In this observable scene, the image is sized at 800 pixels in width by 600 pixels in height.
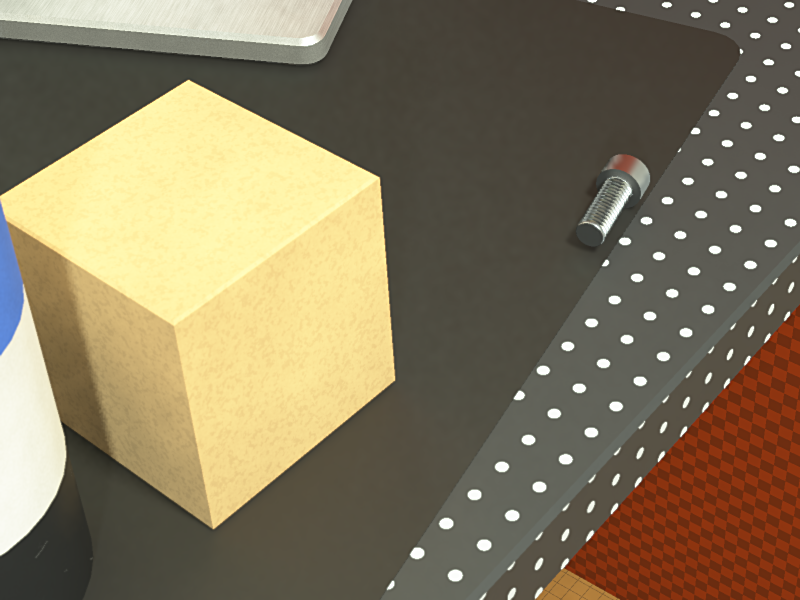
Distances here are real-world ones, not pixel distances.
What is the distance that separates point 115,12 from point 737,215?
0.814 ft

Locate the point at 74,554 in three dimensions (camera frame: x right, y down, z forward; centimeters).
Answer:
(-8.4, 6.5, 43.0)

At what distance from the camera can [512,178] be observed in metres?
0.56

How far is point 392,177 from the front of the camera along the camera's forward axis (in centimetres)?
56.7

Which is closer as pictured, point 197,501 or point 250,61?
point 197,501

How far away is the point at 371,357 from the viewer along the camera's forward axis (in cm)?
47.7

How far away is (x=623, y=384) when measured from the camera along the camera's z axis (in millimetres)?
488

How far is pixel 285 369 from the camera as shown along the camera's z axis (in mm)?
447

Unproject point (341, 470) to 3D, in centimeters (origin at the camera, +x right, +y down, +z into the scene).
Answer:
(-1.6, 4.8, 46.8)

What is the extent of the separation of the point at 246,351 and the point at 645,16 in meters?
0.27

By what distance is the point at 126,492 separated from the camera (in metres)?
0.47

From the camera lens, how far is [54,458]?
410 millimetres

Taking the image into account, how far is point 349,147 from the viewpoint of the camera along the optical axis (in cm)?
58.0

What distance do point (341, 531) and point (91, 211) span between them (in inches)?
4.26

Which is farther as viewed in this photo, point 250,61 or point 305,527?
point 250,61

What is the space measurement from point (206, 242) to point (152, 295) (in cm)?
2.3

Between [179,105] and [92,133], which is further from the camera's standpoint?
[92,133]

